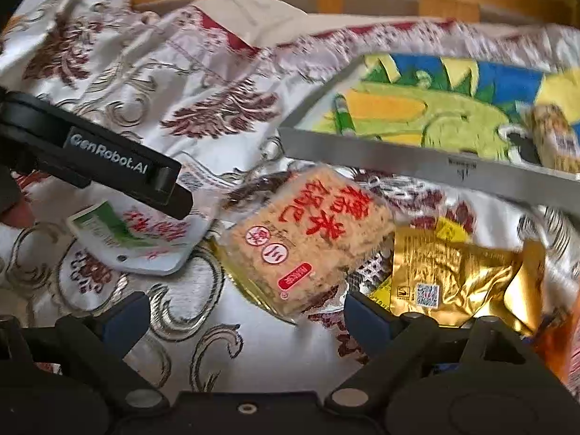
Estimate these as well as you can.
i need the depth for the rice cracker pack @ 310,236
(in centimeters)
It's about 21.8 centimeters away.

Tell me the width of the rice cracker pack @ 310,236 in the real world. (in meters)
0.105 meters wide.

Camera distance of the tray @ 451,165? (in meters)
The tray @ 451,165 sits about 0.247 meters away.

